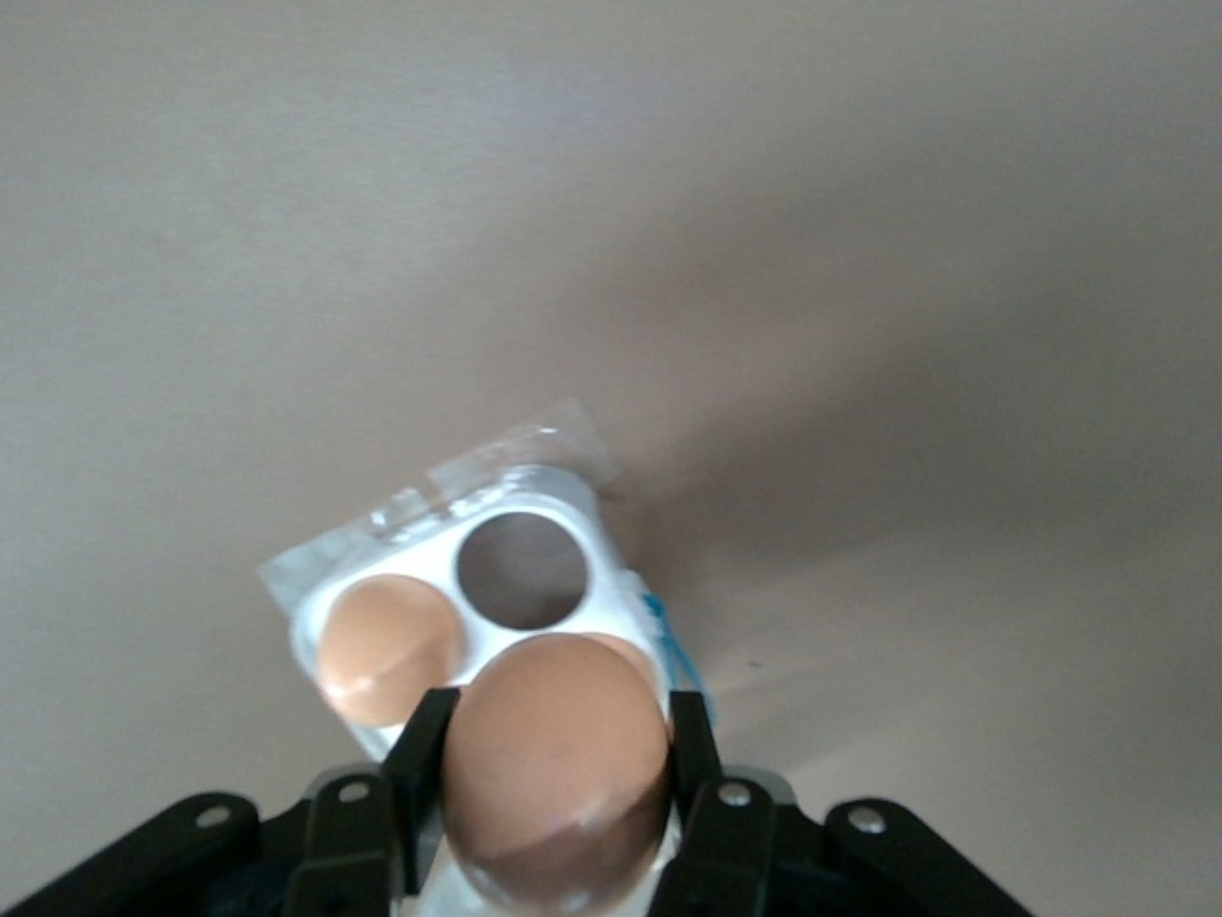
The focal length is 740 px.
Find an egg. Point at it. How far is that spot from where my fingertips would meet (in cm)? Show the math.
Where the fingertips would meet: at (566, 730), depth ~ 16.4 cm
Egg: at (554, 759), depth ~ 12.6 cm
Forward = object depth - fingertip depth = 12.6 - 16.4 = -3.8 cm
Right of the fingertips ~ 0.0 cm
Down from the fingertips ~ -0.9 cm
Straight-line distance = sqrt(forward**2 + right**2 + down**2) = sqrt((-3.8)**2 + 0.0**2 + (-0.9)**2) = 3.9 cm
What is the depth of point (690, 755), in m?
0.13
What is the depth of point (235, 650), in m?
0.27
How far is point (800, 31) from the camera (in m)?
0.21
